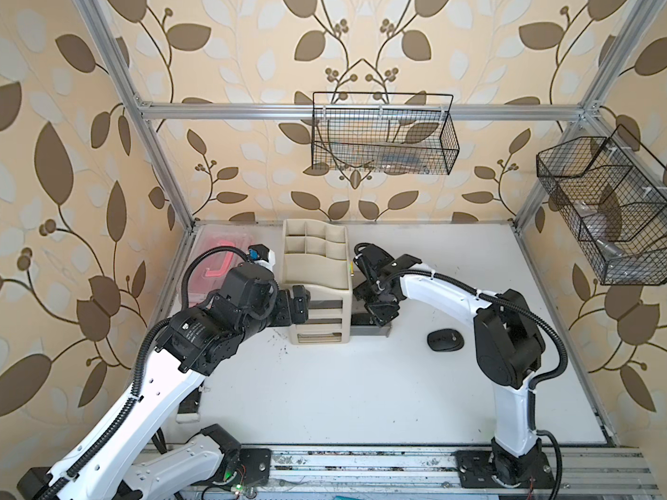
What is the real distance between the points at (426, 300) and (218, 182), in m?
0.815
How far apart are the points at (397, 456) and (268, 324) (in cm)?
45.9
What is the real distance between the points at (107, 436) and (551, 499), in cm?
80.2
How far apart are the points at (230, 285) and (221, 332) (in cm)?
6.7
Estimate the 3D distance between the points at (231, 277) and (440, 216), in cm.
94.5
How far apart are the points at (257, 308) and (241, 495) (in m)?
0.467
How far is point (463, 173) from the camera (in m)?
1.101
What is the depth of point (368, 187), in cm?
115.6
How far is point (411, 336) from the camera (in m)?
0.945
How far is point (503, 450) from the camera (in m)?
0.651
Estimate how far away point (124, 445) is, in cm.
39.2
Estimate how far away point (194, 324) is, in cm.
45.2
